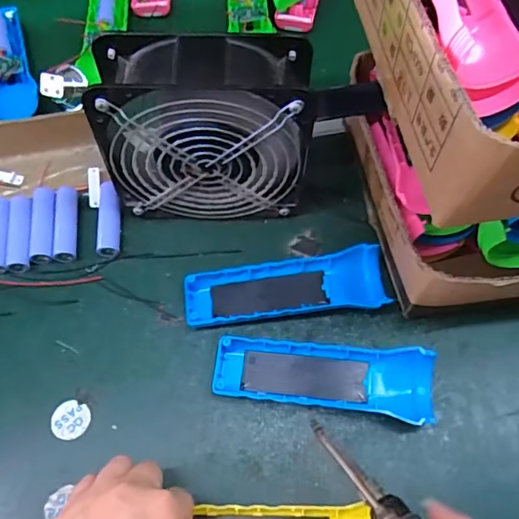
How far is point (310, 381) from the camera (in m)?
0.354
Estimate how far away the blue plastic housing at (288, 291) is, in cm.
40.2
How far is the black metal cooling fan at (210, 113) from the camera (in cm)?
38.3
